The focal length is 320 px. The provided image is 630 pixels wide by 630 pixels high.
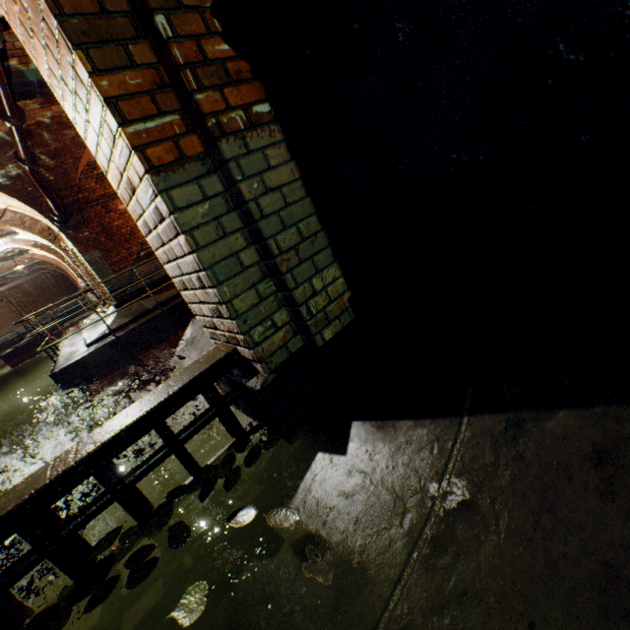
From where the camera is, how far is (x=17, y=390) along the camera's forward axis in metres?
32.5

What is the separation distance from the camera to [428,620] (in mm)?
900

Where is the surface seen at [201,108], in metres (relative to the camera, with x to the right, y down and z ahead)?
(-0.48, -0.86, 1.32)

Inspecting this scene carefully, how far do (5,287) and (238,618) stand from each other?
3554 centimetres

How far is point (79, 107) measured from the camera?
4.91ft

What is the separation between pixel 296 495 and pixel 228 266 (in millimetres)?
1141

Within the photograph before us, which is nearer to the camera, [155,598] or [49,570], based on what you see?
[155,598]

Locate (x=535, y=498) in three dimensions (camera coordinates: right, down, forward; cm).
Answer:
(66, 55, 95)

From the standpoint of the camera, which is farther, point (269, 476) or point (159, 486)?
point (159, 486)

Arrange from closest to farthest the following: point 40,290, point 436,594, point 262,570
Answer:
1. point 436,594
2. point 262,570
3. point 40,290

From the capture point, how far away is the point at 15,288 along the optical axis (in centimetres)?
2656

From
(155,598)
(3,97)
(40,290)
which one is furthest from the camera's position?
(40,290)

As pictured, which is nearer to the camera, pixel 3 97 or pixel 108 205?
pixel 3 97

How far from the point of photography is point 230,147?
1.40 m

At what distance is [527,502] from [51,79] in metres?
2.67

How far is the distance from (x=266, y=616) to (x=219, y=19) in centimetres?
234

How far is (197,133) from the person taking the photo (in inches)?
56.6

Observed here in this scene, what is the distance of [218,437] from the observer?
2.17m

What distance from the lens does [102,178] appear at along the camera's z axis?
9438 mm

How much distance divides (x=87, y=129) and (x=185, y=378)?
1.37 metres

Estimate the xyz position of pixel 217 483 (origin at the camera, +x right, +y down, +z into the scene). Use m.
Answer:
(-0.56, 0.96, 1.80)

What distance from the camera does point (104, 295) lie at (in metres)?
12.6

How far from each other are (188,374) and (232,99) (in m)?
1.38
